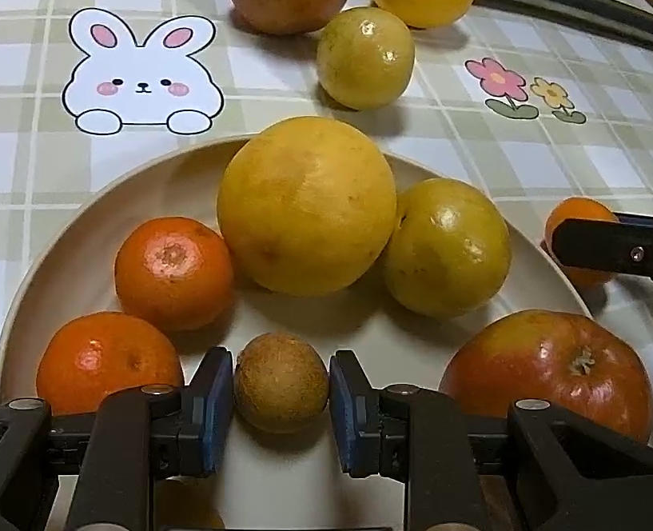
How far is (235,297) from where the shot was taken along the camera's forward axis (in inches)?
7.63

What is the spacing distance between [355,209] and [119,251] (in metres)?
0.070

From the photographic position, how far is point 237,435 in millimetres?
170

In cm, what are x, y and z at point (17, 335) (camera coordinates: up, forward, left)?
(-2.0, 14.2, 8.1)

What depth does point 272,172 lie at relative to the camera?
0.167 m

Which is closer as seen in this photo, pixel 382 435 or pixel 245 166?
pixel 382 435

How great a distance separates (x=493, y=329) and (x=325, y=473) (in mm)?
65

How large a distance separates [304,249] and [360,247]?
0.018 metres

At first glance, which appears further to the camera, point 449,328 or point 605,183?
point 605,183

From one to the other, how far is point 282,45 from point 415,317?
16.3 cm

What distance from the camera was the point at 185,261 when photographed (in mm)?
165

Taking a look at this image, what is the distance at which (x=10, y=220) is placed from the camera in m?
0.190

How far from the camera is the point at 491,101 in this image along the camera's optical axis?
31.9 cm

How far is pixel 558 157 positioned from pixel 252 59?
0.171 m

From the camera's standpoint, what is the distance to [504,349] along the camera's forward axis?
0.519 ft

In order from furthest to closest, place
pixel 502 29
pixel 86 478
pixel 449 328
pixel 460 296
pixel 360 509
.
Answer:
pixel 502 29 > pixel 449 328 > pixel 460 296 > pixel 360 509 > pixel 86 478

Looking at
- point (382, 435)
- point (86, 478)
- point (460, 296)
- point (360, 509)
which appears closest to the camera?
point (86, 478)

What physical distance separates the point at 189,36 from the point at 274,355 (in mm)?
196

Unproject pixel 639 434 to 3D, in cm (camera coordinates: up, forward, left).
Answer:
(-4.8, 14.5, -8.7)

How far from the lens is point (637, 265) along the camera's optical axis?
19.2cm

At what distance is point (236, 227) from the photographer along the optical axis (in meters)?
0.172

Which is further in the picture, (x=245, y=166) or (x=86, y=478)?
(x=245, y=166)

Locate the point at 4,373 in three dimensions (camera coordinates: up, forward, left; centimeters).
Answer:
(-2.8, 13.4, 8.0)
